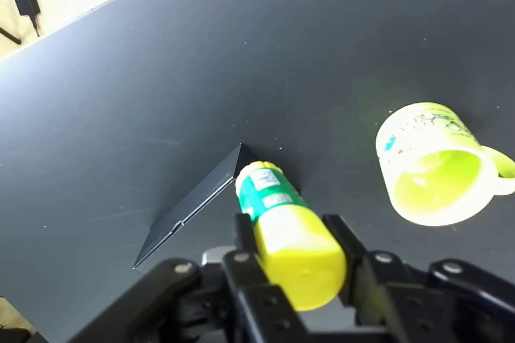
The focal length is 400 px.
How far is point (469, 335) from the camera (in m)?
0.118
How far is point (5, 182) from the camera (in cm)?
58.3
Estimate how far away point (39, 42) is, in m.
0.448
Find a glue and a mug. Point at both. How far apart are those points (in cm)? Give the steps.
Glue: at (289, 233), depth: about 14.4 cm
Mug: at (424, 143), depth: about 35.0 cm
Gap across the image: about 16.5 cm
Depth gap = 35.0 - 14.4 = 20.6 cm
Distance = sqrt(gap across the image^2 + depth gap^2) = sqrt(16.5^2 + 20.6^2) = 26.4 cm
